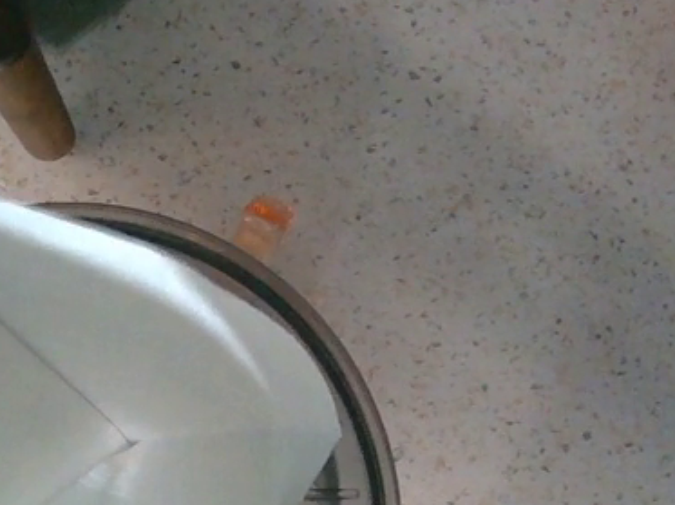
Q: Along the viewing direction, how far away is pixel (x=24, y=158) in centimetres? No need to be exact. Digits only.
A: 27
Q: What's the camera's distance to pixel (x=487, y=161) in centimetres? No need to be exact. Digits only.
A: 29
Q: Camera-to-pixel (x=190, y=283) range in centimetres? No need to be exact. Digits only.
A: 9
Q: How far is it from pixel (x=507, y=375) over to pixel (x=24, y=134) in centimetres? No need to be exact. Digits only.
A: 20
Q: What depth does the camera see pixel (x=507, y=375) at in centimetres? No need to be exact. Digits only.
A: 29
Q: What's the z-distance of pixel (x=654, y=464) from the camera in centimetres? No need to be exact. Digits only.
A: 30
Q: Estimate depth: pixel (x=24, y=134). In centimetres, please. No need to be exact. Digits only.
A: 23
